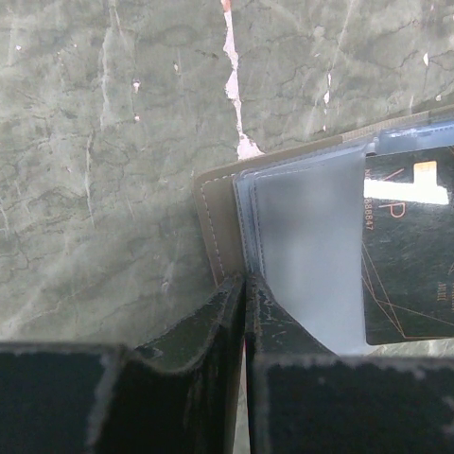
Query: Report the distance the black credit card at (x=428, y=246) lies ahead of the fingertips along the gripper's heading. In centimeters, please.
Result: About 1.8 cm
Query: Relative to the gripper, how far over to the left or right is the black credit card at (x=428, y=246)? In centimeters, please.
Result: Right 7.4 cm
